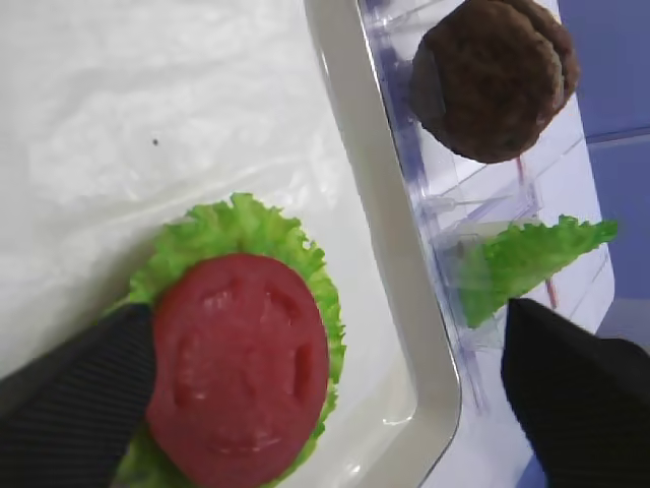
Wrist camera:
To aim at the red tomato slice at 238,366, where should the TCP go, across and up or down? 32 mm to the left and 44 mm down
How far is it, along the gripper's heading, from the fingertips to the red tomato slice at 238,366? 45 mm
